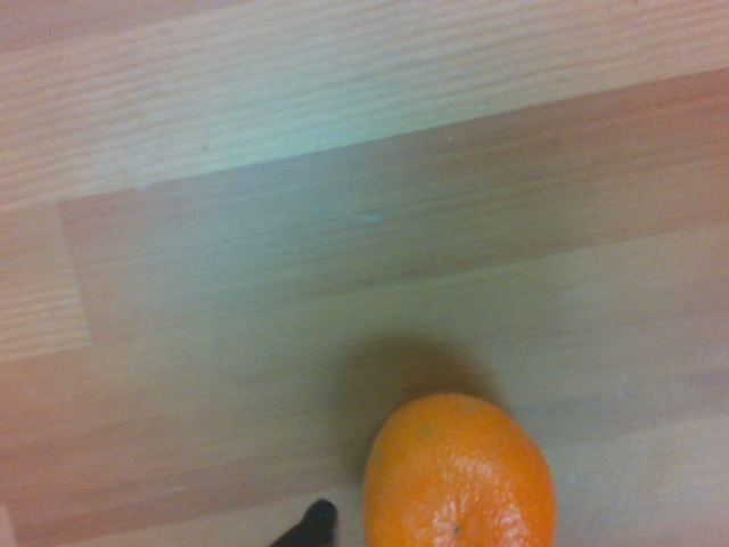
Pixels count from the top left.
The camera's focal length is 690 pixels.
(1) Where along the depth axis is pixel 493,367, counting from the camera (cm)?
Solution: 19.7 cm.
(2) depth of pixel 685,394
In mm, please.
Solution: 198 mm.
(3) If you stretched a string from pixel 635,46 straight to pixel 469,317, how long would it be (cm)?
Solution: 8.6 cm.
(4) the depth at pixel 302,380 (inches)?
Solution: 7.7 in.
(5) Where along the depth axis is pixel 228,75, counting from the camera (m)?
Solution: 0.189 m.
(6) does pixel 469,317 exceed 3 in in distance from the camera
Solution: Yes.
